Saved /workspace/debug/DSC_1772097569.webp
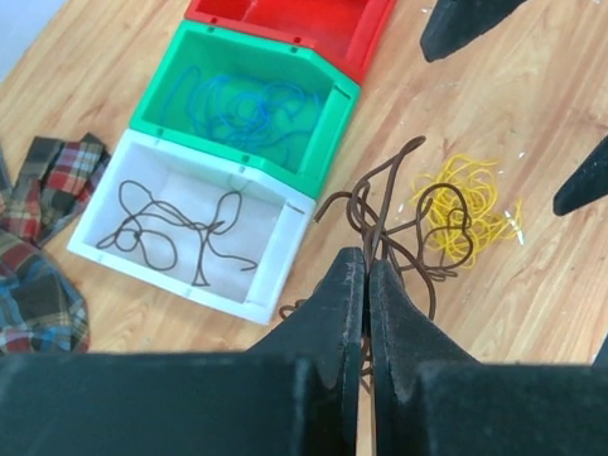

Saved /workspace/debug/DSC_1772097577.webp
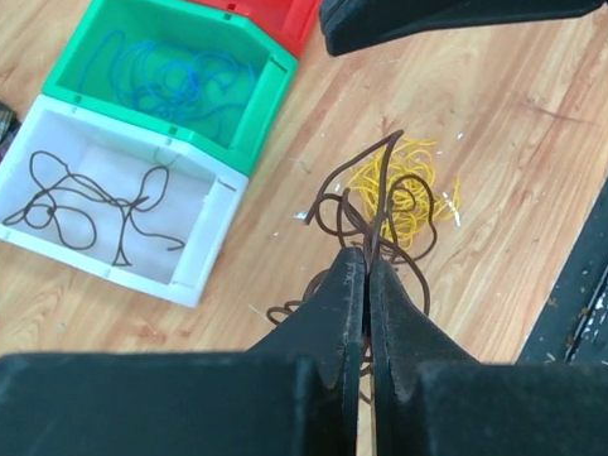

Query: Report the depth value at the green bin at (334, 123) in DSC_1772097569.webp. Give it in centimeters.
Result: 51.7
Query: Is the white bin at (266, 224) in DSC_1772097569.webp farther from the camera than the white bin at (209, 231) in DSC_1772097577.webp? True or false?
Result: True
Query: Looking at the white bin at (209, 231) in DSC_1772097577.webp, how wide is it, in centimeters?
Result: 11.8
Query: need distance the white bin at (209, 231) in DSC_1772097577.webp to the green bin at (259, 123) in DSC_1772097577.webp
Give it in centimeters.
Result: 10.6
